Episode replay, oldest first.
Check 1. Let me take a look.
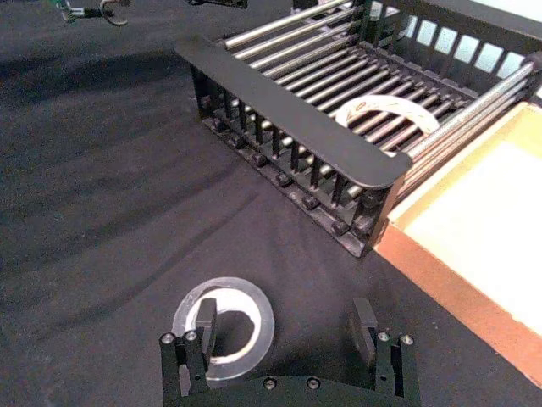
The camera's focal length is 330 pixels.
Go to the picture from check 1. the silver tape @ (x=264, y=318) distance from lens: 19.3 cm.
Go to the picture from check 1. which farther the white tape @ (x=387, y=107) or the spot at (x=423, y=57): The spot at (x=423, y=57).
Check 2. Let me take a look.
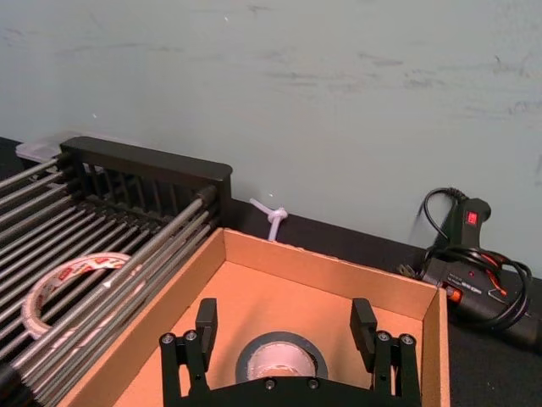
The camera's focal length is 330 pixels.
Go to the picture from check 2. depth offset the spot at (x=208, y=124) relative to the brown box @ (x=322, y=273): 11.5 cm.
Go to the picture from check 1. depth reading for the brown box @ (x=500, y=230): 25.5 cm.
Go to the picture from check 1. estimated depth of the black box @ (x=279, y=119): 20.9 cm.
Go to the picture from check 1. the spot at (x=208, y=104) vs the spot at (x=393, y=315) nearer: The spot at (x=393, y=315).
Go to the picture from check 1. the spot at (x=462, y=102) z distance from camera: 34.0 cm.
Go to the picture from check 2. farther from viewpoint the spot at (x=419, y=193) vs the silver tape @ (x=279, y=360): The spot at (x=419, y=193).
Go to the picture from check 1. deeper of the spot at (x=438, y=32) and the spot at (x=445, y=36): The spot at (x=445, y=36).
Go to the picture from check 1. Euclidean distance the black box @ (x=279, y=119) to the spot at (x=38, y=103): 32.5 cm.
